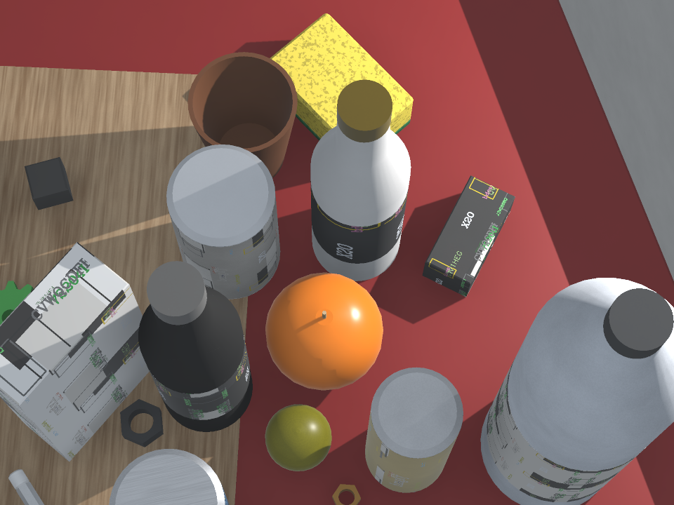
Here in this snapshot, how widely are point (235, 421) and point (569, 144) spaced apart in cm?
30.2

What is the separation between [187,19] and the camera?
1099mm

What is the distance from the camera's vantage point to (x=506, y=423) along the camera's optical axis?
880 mm

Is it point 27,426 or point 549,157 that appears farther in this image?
point 549,157

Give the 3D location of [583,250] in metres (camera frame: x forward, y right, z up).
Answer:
(1.049, 0.168, 0.001)

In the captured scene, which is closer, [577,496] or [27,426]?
[577,496]

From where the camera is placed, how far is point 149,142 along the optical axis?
42.09 inches

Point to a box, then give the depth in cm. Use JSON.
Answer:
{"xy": [468, 236], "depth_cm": 101.7}

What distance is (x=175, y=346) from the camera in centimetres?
84.6

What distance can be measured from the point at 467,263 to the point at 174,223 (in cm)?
20.4

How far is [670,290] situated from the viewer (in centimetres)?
104.0

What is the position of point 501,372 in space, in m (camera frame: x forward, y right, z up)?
(1.022, 0.109, -0.080)

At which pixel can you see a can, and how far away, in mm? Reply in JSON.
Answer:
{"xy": [226, 218], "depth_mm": 923}

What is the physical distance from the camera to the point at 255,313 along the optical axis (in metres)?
1.033

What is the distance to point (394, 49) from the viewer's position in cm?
109.3

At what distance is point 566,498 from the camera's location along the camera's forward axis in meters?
0.941

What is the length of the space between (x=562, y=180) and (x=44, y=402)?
399 millimetres

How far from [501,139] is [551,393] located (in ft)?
1.108

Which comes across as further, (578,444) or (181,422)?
(181,422)
